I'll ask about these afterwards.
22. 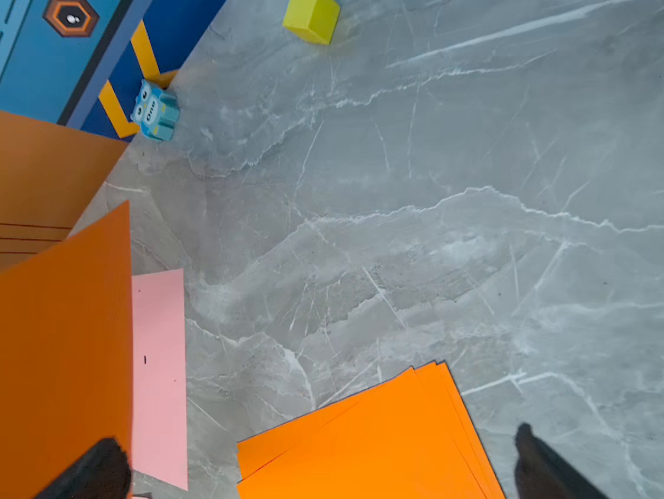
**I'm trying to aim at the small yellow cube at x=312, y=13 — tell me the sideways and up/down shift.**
left by 0.3 inches and up by 3.6 inches

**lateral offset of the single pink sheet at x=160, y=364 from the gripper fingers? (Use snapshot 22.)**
left by 7.1 inches

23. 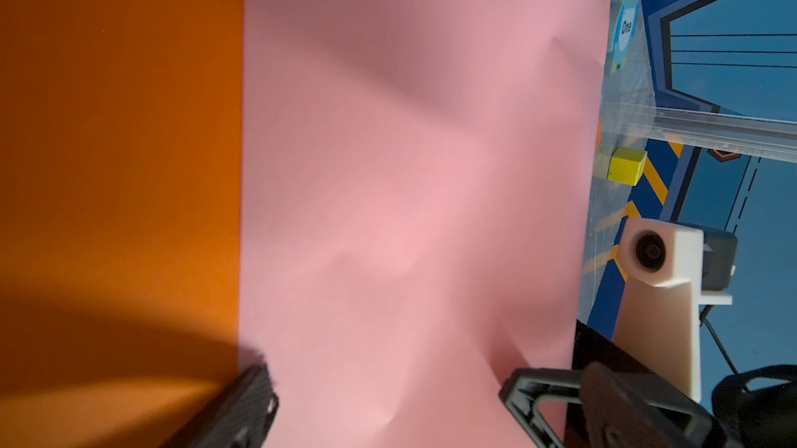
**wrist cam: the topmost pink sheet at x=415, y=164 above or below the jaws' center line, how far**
up by 1.9 inches

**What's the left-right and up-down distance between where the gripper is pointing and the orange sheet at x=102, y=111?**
left by 2.2 inches and up by 2.9 inches

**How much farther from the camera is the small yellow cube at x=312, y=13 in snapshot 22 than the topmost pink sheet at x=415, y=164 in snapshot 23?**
7.7 inches

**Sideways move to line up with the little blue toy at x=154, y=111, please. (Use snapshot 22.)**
left by 7.5 inches

